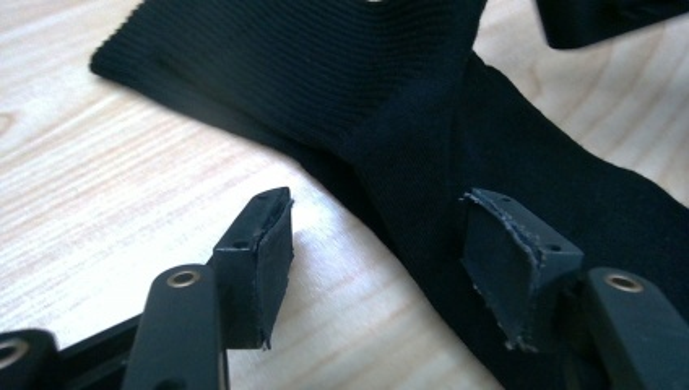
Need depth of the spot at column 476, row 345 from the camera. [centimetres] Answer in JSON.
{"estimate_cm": 8.8}
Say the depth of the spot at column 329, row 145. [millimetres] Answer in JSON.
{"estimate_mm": 107}
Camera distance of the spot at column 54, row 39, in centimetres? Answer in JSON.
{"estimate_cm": 15.0}
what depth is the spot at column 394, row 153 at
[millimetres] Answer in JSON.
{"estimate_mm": 101}
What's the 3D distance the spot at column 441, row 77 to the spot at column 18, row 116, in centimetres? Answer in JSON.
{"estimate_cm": 15.3}
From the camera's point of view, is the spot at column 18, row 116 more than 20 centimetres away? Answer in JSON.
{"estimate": false}
